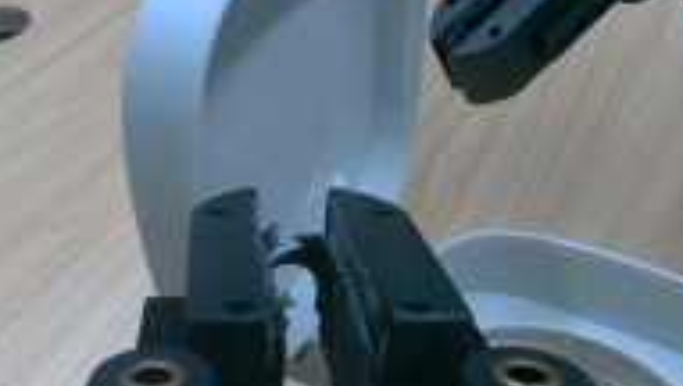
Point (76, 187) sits 13 in from the camera.
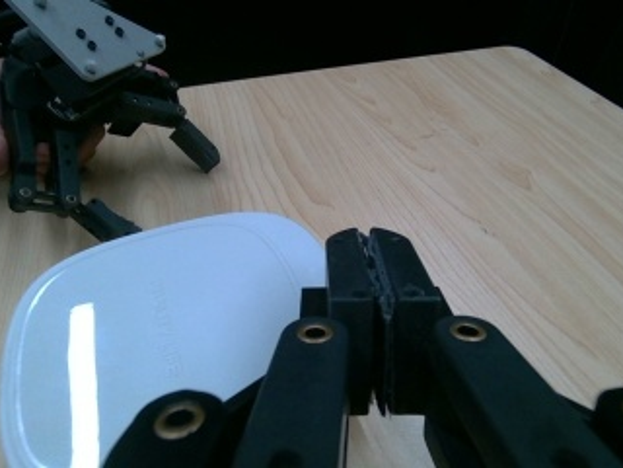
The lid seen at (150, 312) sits 5 in from the camera.
